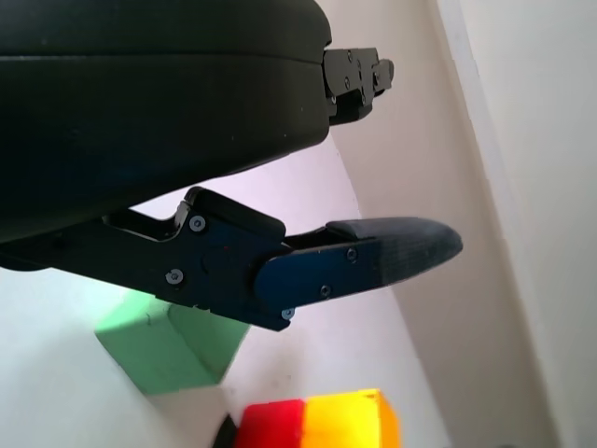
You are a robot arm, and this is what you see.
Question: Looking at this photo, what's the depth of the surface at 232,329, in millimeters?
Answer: 184 mm.

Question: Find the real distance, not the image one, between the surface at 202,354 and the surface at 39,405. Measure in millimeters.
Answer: 63 mm.

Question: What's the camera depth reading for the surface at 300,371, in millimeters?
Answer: 328 mm.

